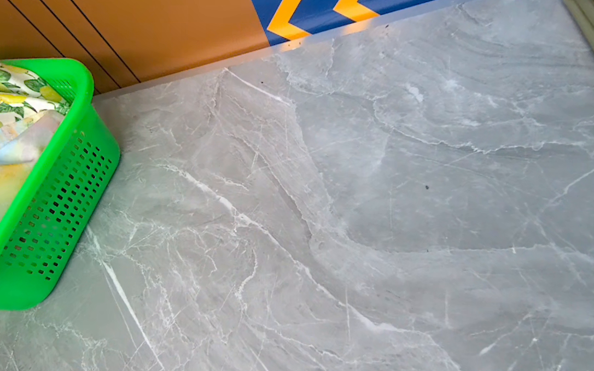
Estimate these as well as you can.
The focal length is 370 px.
- the point at x=546, y=227 depth estimate: 10 inches
- camera depth of the point at x=310, y=7: 17 inches
- the point at x=27, y=124 z distance from camera: 14 inches
- the point at x=249, y=10 camera range: 17 inches
